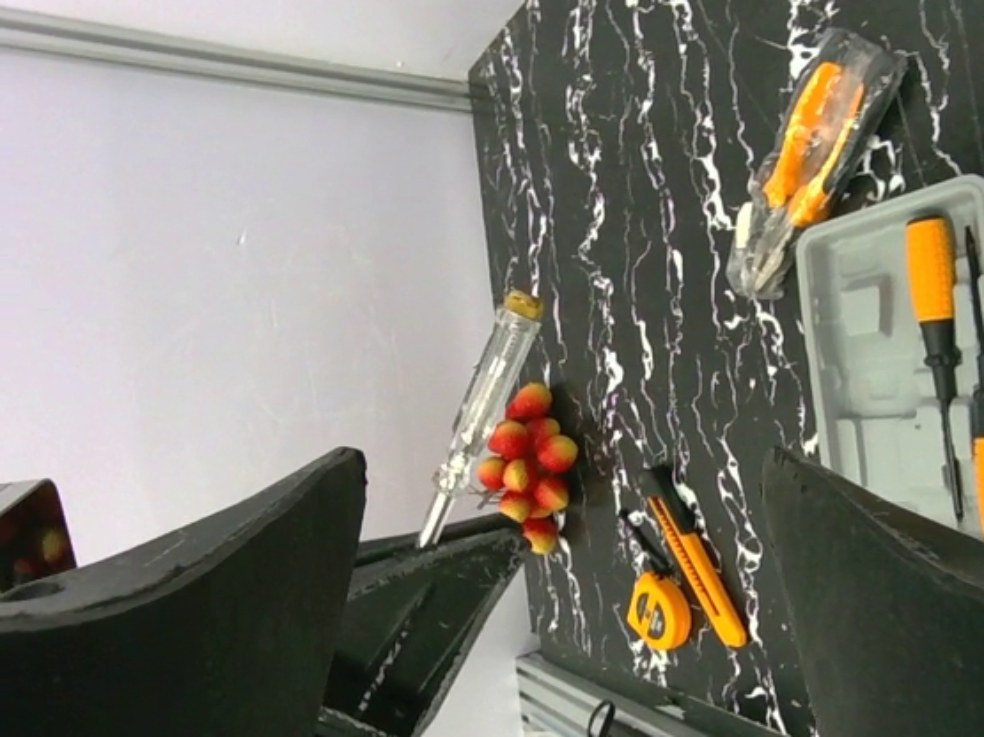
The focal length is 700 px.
Question: Within the frame, could more equal-width items be lined up side by side to the left of the screwdriver at [928, 236] than to its right?
Answer: yes

Question: Would an arrow drawn from the gripper pointing toward the screwdriver at [928, 236] aim to the right or left?
Answer: right

